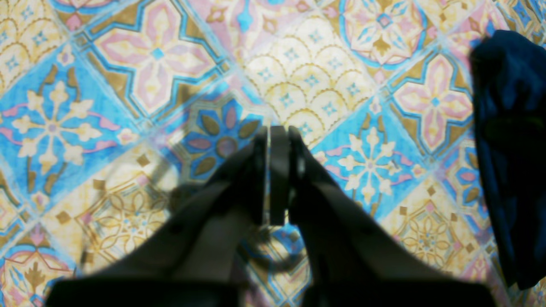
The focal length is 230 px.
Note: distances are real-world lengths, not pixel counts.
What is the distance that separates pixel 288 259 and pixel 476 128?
0.696ft

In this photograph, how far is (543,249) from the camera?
0.215 meters

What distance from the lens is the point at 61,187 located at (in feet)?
0.533

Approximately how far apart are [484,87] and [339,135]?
15.5cm

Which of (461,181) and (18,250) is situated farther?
(461,181)

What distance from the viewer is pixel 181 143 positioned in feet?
0.575

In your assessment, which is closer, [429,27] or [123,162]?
[123,162]

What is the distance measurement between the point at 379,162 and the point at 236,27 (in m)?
0.163

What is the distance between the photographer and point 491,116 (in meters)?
0.217

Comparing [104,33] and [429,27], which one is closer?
[104,33]

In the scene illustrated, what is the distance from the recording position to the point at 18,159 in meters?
0.158

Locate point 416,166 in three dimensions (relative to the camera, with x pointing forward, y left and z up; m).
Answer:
(0.206, -0.124, -0.009)

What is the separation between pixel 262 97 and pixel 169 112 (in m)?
0.071

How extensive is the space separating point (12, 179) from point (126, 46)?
0.122 meters

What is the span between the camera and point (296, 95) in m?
0.190

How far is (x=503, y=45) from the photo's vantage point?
0.216 meters

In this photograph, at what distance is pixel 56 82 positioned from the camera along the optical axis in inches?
6.43

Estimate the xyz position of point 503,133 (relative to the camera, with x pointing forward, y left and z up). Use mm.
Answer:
(209, -206, 21)

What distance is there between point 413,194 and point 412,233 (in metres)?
0.034

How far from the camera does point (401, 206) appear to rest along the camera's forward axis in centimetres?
20.2

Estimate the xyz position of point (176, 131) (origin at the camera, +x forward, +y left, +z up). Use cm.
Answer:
(17.5, 7.6, 1.9)
